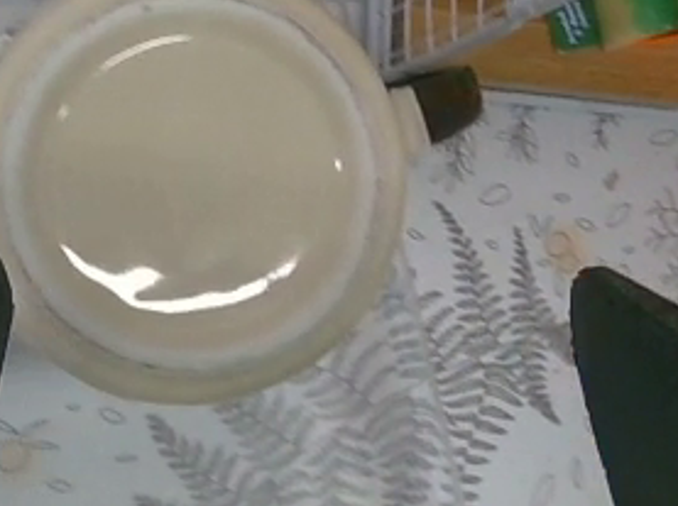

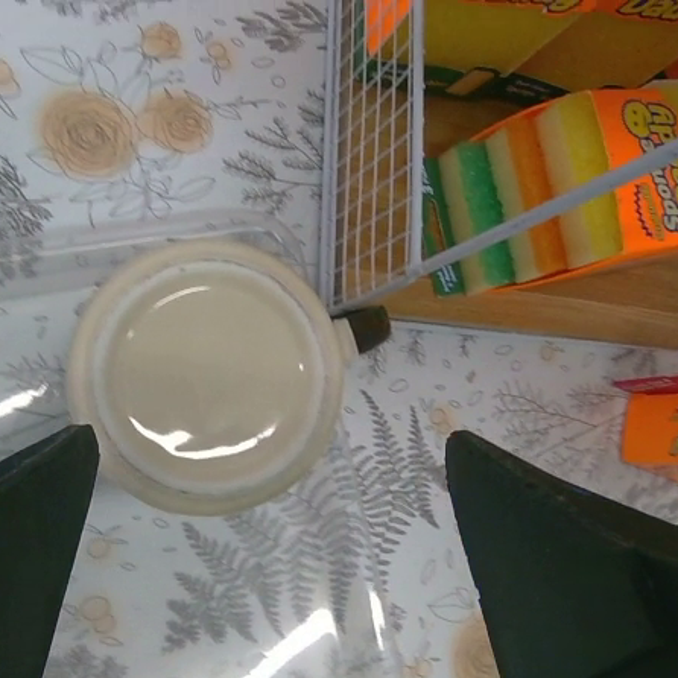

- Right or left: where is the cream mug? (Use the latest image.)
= left
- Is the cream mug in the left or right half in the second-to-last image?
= left
